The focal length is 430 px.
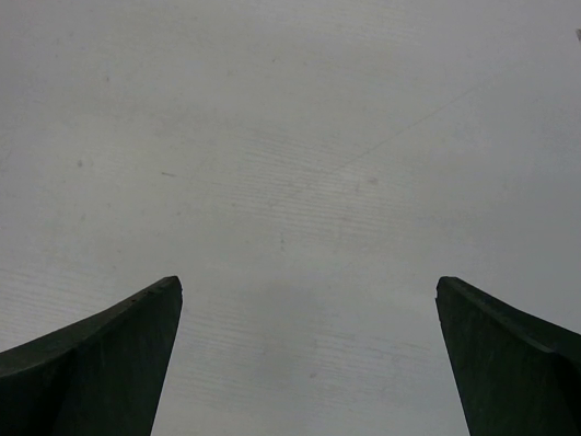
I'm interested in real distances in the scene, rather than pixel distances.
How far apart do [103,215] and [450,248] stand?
10.04 inches

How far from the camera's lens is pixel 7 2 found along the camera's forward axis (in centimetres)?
31.8

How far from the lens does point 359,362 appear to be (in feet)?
1.028

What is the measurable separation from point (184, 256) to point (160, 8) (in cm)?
18.3

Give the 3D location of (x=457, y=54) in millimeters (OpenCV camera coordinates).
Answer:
(129, -126, 323)

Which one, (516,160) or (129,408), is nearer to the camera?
(129,408)

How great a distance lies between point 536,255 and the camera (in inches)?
12.55

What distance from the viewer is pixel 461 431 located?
0.313 metres

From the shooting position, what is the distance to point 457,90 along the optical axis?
0.322 m

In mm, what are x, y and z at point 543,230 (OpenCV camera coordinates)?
(195, 10, 320)

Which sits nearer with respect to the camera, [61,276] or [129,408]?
[129,408]

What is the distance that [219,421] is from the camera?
0.309 meters

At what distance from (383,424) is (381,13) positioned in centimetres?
30.8

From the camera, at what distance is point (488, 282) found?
0.317 meters

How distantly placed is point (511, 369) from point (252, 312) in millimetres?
236

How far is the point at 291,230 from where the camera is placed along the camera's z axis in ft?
1.036

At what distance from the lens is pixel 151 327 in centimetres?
12.4

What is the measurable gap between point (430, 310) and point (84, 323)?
10.41 inches

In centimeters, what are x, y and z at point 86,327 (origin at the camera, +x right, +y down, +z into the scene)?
(-4.7, 2.5, 10.2)

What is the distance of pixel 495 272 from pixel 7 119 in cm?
37.4
